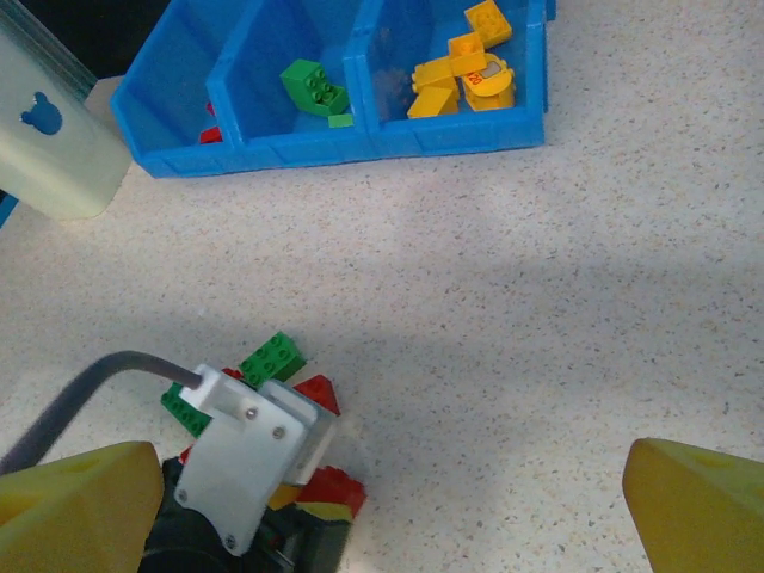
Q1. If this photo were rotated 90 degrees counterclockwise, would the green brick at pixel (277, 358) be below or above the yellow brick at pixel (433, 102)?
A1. below

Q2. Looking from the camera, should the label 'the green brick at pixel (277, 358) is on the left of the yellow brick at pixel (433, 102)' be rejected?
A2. no

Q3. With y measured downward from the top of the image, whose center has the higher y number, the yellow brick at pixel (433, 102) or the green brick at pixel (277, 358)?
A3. the green brick

